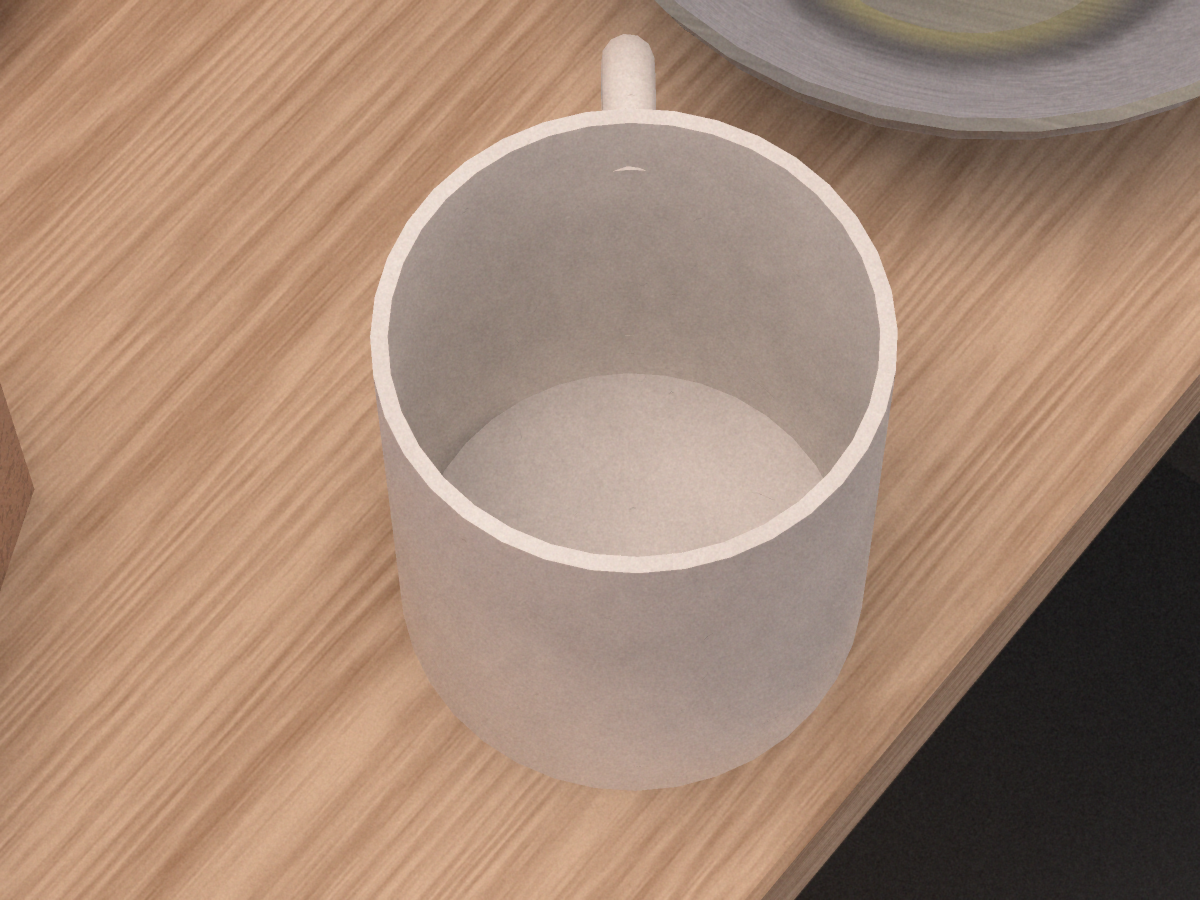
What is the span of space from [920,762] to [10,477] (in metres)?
1.016

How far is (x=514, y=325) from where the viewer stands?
2.330ft

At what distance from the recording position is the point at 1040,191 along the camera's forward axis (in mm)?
765

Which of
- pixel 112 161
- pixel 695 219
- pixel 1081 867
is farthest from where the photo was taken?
pixel 1081 867

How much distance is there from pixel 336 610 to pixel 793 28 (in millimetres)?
157

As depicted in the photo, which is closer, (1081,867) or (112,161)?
(112,161)

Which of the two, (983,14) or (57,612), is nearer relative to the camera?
(57,612)

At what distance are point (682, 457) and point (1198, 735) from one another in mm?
1002

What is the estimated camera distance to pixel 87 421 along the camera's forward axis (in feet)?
2.434

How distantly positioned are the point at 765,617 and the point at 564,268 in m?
0.088

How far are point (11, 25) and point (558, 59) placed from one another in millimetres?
116

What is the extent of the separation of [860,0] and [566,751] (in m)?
0.185

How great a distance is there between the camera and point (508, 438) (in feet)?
2.412

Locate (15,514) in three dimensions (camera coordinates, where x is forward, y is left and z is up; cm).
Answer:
(72.5, 11.4, -1.3)

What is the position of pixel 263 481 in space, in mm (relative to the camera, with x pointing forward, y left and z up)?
(736, 67, -6)

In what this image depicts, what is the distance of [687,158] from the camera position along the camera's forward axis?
66.5cm

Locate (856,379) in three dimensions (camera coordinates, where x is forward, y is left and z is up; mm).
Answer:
(676, -47, 13)

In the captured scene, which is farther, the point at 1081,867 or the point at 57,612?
the point at 1081,867

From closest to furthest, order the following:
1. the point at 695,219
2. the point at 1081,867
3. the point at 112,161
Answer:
the point at 695,219
the point at 112,161
the point at 1081,867

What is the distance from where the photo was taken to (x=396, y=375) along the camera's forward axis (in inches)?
25.93

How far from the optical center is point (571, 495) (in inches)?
28.73

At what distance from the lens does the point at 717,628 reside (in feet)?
2.113

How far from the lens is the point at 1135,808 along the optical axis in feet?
5.505
